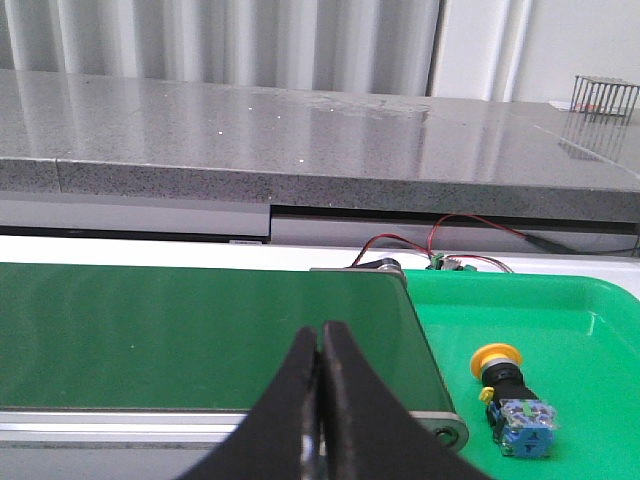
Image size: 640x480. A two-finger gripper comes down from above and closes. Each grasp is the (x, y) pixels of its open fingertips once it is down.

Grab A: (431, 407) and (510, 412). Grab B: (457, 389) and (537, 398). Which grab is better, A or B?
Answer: B

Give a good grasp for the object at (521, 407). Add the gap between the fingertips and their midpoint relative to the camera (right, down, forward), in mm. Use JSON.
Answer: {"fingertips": [[436, 362], [563, 417]], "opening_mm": 88, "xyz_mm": [122, 112, 348]}

